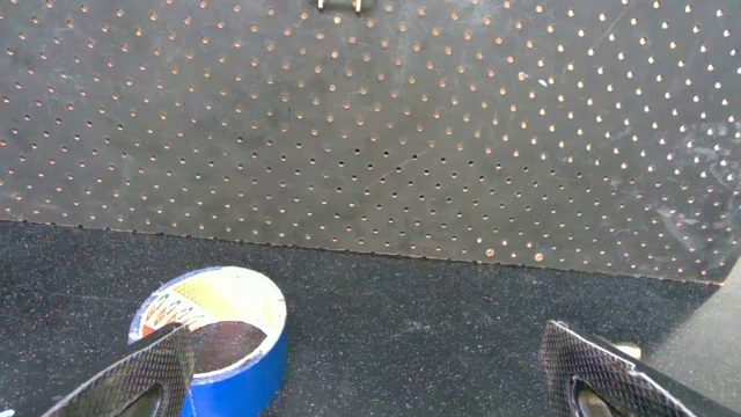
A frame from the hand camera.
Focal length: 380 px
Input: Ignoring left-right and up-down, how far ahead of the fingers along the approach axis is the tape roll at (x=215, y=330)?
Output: 13.0 centimeters
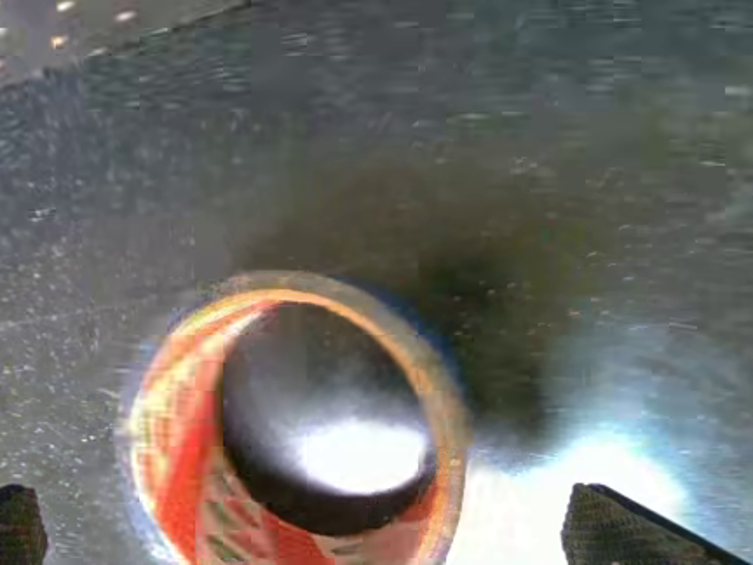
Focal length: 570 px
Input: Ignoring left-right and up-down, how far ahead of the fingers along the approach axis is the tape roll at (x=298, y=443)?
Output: 7.4 centimeters
